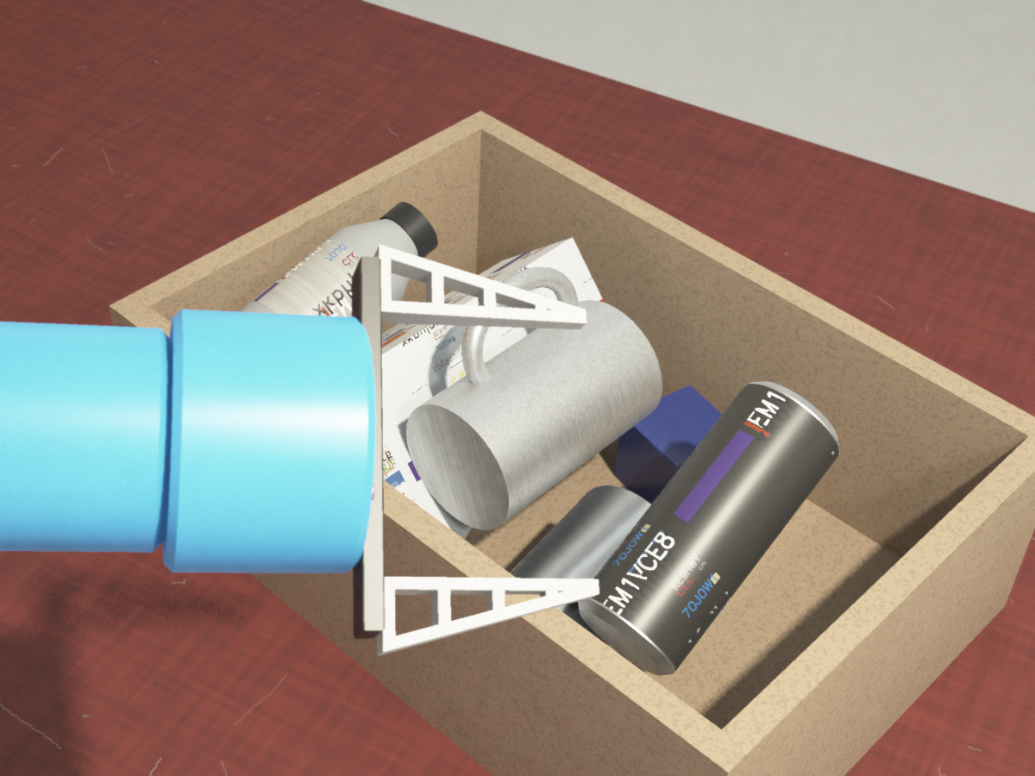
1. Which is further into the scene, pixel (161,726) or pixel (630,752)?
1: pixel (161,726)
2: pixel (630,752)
1: pixel (161,726)
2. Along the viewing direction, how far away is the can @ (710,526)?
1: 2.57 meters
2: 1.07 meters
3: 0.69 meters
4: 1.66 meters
3: 0.69 meters
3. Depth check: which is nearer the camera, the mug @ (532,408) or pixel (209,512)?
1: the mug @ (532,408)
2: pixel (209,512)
2: pixel (209,512)
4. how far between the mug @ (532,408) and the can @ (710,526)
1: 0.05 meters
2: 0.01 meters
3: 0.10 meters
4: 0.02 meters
3: 0.10 meters
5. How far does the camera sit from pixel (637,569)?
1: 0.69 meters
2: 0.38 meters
1: 0.69 meters
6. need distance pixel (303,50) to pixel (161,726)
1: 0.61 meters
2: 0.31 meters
1: 0.61 meters
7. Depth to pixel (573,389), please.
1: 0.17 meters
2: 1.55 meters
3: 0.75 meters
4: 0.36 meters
3: 0.75 meters
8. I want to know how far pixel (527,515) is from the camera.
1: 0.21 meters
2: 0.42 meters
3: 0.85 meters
3: 0.85 meters
